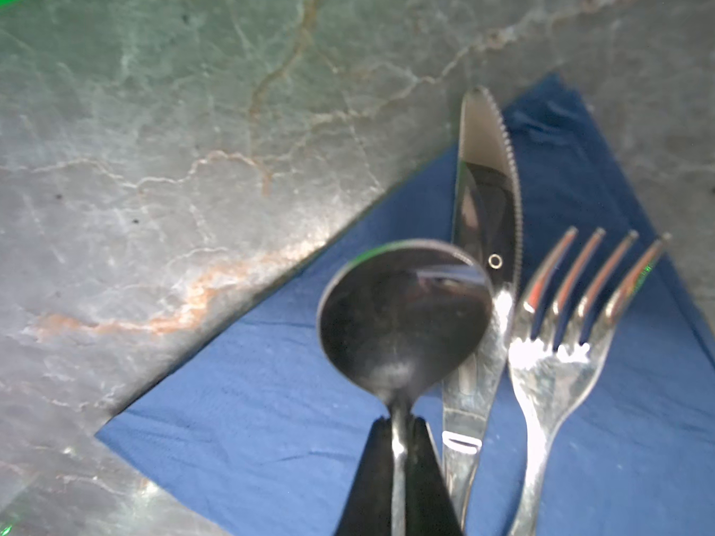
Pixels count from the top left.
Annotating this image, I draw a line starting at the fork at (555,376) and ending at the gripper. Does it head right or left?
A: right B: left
B: left
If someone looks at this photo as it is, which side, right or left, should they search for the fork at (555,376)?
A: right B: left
A: right
